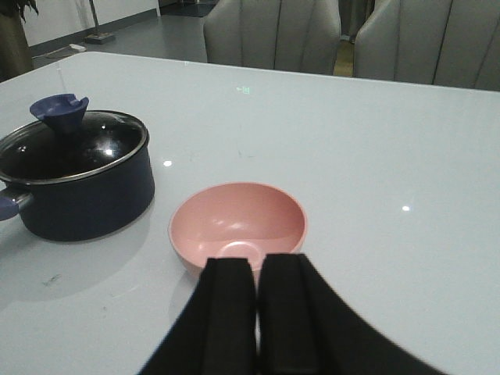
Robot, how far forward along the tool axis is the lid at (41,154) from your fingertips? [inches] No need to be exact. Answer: 12 in more.
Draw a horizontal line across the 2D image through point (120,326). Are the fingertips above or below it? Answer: In the 2D image, the fingertips are above point (120,326).
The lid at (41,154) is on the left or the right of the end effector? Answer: My answer: left.
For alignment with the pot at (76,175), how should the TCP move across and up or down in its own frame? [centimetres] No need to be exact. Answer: You'd move 18 cm to the left and 6 cm down.
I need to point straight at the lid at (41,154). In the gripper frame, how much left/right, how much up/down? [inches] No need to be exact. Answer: Aligning the claw with the lid at (41,154) in the tool frame takes 9 in to the left and 2 in down.
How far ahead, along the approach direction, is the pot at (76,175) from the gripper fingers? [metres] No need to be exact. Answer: 0.27 m more.
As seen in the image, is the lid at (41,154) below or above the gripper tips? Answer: In the image, the lid at (41,154) is above the gripper tips.
